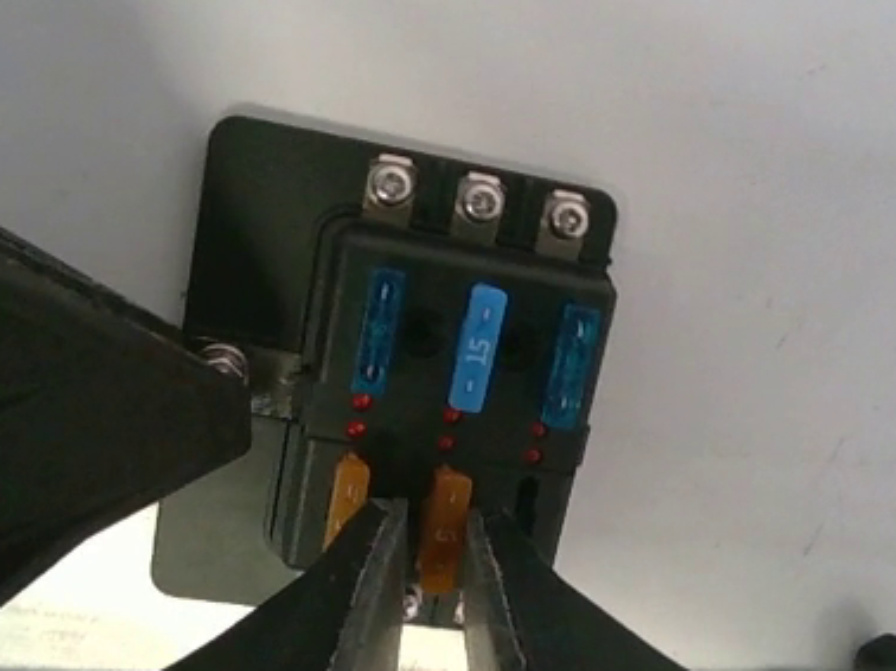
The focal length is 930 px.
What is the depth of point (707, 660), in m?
0.195
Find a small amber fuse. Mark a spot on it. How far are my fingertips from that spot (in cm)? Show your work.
Where the fingertips would meet: pixel (414, 522), depth ≈ 14.9 cm
Small amber fuse: pixel (446, 510), depth ≈ 15.1 cm
Forward = object depth − fingertip depth = 15.1 − 14.9 = 0.2 cm
Right of the fingertips ≈ 0.5 cm
Down from the fingertips ≈ -0.2 cm
Total distance = √(forward² + right² + down²) = √(0.2² + 0.5² + (-0.2)²) = 0.6 cm
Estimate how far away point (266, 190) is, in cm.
15.4
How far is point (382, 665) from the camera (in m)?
0.108
